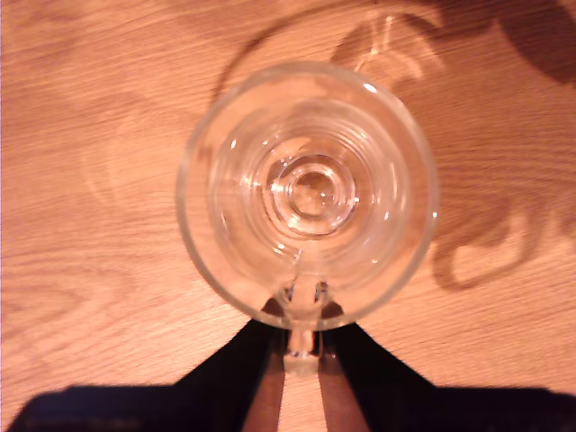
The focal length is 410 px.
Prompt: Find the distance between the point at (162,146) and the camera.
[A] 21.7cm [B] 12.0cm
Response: [A]

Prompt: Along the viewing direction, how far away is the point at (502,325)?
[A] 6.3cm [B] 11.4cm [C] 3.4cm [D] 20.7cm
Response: [D]

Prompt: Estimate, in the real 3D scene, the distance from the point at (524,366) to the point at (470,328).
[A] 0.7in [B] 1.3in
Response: [B]

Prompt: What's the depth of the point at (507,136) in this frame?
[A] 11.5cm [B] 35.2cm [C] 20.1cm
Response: [C]

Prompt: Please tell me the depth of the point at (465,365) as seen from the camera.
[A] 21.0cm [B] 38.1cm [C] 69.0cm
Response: [A]

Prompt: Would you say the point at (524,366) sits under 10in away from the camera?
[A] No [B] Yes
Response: [B]

